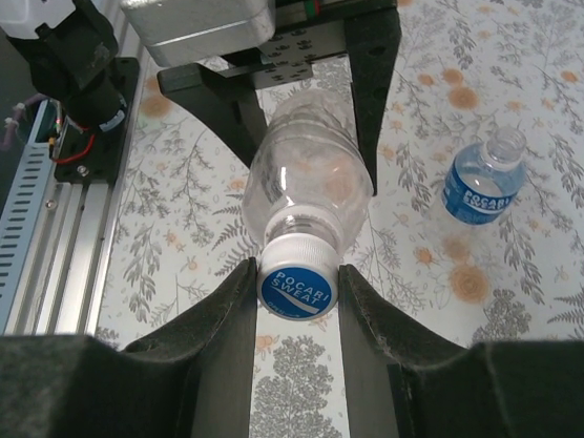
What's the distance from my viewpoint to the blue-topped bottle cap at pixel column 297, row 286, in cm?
~11.9 centimetres.
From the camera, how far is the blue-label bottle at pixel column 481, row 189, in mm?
~341 millimetres.
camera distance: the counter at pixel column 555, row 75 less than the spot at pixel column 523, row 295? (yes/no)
No.
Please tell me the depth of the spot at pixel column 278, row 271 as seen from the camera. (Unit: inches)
~5.7 inches.
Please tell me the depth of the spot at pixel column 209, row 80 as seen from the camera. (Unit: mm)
~187 millimetres.
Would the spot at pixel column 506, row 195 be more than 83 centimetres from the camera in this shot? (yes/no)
No.
